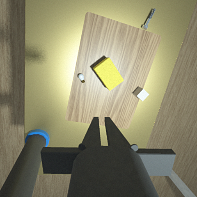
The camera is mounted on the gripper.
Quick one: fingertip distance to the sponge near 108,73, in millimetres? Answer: Estimated at 308 mm.
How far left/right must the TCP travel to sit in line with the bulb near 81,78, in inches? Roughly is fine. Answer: My estimate is 2 in left.
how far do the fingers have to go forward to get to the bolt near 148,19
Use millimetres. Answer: 350 mm forward.
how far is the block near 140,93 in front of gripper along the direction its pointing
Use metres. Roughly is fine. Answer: Approximately 0.33 m.
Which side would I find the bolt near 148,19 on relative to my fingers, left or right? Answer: Right, no doubt.
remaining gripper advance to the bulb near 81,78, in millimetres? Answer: 313 mm from the fingertips.
